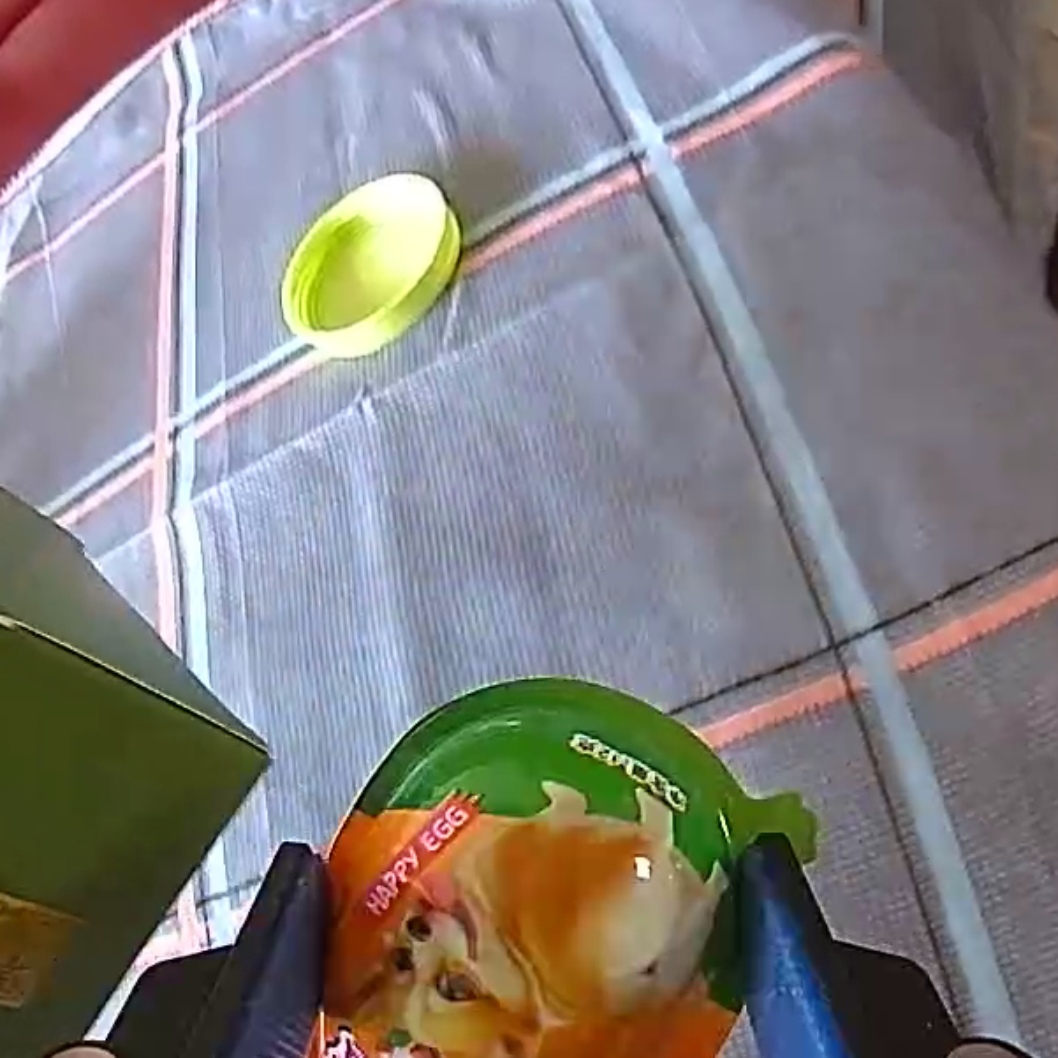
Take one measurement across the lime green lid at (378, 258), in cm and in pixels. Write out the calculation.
Physical size ~ 5.9 cm
Edges: (299, 338), (443, 194)
Apparent size = sqrt((443 - 299)**2 + (338 - 194)**2) = 204 px
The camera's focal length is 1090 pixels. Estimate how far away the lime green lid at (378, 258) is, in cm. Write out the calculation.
Distance = focal length * physical size / apparent size = 1090 * 5.9 / 204 = 31.5 cm
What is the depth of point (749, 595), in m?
0.212
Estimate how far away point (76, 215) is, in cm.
42.3
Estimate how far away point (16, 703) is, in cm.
13.6
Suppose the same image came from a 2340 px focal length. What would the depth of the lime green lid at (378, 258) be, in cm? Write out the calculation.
Distance = focal length * physical size / apparent size = 2340 * 5.9 / 204 = 67.7 cm
